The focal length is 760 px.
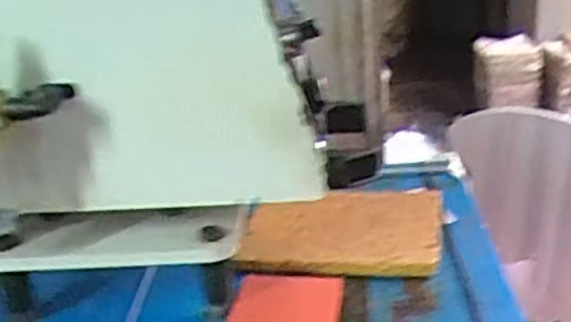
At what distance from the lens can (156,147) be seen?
0.521 metres

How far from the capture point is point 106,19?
48.1cm

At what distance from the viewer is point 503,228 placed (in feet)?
4.287

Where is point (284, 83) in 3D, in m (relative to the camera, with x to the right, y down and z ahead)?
(-0.001, -0.049, 0.494)

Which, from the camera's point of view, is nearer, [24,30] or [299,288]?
[24,30]

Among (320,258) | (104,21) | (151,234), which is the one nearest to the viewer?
(104,21)

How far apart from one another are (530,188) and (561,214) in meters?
0.079

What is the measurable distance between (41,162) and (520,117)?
901mm

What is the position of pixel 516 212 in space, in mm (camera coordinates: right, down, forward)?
(400, 89, 1288)

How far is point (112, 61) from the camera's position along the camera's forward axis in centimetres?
49.6

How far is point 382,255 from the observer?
61.5 cm

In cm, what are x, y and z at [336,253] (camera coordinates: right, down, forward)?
(4.3, 7.6, 62.2)

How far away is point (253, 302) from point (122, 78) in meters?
0.191

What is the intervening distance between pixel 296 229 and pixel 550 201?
760 millimetres

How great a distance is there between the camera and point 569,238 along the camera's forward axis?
130.5 centimetres

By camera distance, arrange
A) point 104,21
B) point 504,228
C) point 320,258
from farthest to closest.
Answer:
point 504,228
point 320,258
point 104,21

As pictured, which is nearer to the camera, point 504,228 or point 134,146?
point 134,146

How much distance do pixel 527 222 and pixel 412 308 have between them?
0.807 meters

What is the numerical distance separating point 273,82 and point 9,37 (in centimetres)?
16.8

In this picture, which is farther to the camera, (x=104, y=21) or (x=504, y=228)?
(x=504, y=228)

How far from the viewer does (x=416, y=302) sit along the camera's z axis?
1.841 feet

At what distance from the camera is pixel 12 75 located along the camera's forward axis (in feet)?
1.670

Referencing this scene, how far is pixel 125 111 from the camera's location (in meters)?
0.510
